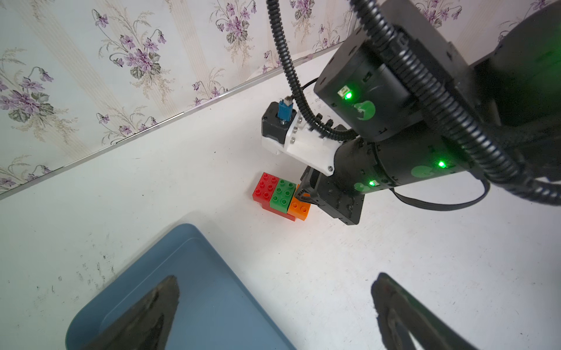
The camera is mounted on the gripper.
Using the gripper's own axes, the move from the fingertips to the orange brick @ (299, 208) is 1.4 inches right, 4.1 inches down and 7.8 inches forward.
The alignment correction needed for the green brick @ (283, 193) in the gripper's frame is 0.4 inches right and 3.7 inches down.
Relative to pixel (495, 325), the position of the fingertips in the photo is higher.
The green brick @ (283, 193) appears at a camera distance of 13.2 inches.
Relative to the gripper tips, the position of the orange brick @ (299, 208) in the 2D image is higher.
